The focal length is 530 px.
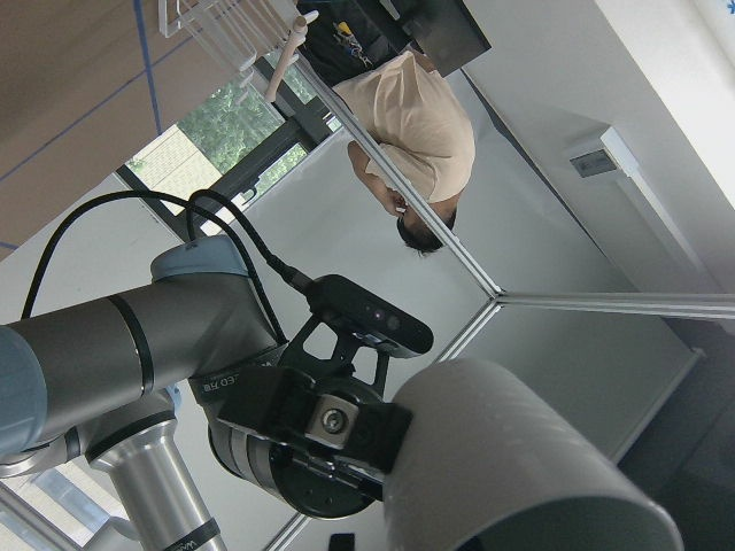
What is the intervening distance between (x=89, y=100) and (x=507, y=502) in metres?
0.880

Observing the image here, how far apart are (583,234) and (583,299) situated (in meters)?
2.249

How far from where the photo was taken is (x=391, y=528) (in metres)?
0.160

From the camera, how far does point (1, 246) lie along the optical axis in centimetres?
105.7

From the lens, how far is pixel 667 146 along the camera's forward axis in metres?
2.307

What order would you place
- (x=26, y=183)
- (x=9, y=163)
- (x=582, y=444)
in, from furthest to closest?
(x=26, y=183), (x=9, y=163), (x=582, y=444)

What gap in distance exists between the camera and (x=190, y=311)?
1.291 feet

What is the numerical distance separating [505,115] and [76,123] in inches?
100.21

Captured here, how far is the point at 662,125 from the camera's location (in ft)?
7.396

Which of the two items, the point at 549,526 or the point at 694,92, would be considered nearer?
the point at 549,526

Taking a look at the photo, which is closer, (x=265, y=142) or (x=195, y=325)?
(x=195, y=325)

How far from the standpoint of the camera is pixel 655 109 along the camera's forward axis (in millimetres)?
2222

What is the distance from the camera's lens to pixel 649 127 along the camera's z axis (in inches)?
90.86

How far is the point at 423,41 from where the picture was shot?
1.253m

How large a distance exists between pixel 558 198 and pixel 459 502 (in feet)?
10.712

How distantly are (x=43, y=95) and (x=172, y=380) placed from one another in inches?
20.30

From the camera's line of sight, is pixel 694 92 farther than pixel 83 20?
Yes

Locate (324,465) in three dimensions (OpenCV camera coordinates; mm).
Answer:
(-25, 107, 306)

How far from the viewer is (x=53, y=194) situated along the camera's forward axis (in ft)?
3.389

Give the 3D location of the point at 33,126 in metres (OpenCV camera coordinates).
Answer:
(-0.469, -0.213, 0.746)

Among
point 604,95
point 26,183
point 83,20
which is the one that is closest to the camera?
point 83,20

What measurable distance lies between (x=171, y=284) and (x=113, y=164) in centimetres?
89.5

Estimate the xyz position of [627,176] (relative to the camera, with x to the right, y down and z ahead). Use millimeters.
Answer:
(1208, -477, 2484)
